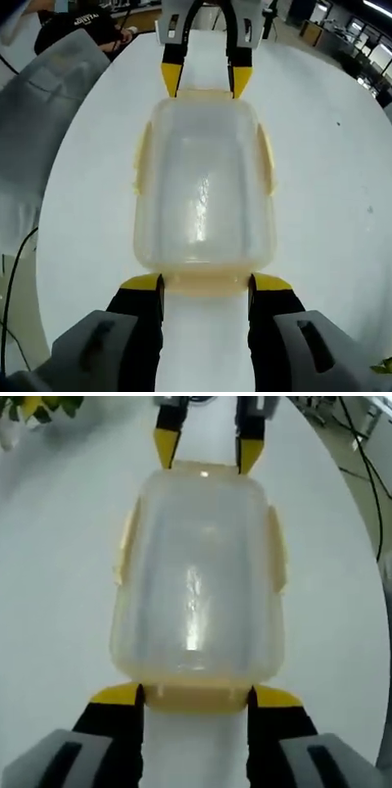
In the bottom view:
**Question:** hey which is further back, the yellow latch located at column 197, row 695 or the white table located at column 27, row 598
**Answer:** The white table

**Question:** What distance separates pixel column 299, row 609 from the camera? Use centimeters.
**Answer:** 21.2 centimeters

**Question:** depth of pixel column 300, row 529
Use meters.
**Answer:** 0.246 meters

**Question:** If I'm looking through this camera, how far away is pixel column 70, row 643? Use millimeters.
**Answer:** 196 millimeters

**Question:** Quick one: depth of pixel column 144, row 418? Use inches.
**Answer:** 13.5 inches

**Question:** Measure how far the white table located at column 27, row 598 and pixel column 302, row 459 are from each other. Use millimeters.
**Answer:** 487 millimeters

